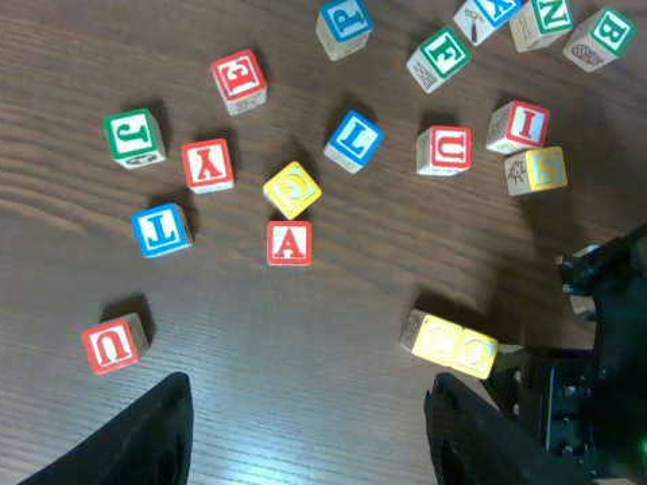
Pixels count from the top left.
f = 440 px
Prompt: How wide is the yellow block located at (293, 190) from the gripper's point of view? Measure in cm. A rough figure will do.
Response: 3 cm.

